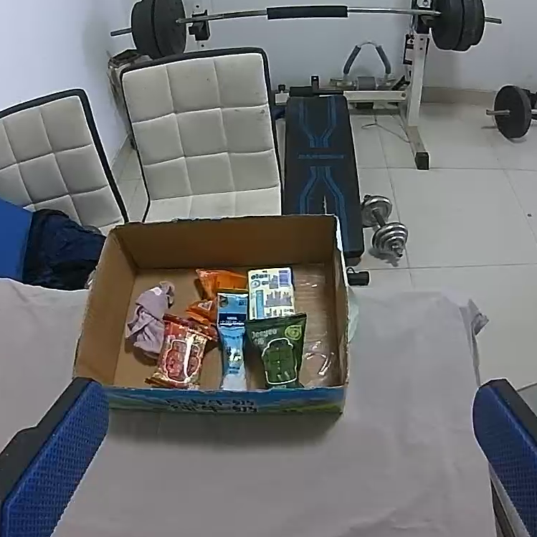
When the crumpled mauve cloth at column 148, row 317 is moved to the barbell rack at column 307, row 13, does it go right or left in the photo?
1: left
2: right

2: right

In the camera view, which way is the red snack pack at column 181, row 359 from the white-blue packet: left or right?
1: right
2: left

2: left

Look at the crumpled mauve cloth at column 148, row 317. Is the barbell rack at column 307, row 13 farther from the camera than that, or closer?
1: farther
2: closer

1: farther

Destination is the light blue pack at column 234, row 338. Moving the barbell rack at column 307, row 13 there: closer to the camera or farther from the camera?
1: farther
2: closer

2: closer

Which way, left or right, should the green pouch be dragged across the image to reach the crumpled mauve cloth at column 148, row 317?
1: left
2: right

1: left

